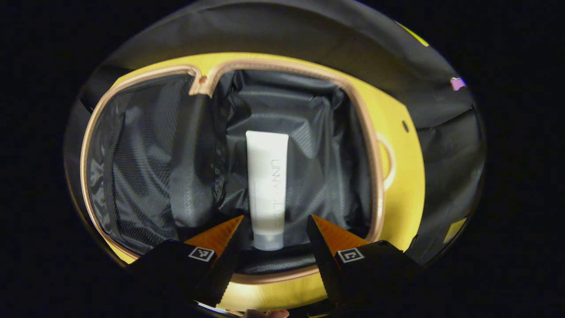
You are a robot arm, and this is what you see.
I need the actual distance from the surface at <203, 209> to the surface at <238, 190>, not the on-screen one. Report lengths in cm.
5.8 centimetres

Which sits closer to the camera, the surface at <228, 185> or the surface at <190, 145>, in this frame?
the surface at <190, 145>

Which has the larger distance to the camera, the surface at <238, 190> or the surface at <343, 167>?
the surface at <343, 167>

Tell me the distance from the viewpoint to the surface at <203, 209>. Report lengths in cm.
10.6 centimetres

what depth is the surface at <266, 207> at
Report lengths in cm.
15.0 centimetres

